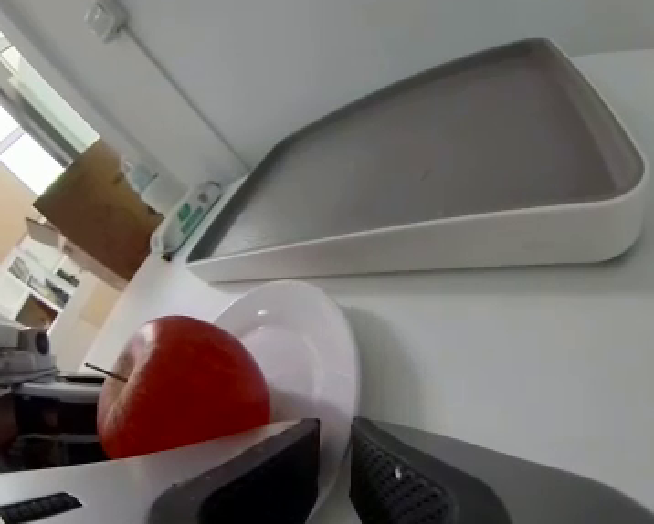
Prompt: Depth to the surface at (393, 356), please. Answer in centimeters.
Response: ~12.7 cm

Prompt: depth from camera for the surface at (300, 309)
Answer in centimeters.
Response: ~15.4 cm

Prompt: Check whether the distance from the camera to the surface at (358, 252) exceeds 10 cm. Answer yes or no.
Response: yes

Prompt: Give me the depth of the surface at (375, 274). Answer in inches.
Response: ~6.6 in

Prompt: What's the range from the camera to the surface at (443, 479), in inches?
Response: ~2.1 in

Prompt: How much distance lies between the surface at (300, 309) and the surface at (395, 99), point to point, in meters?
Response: ~0.288 m

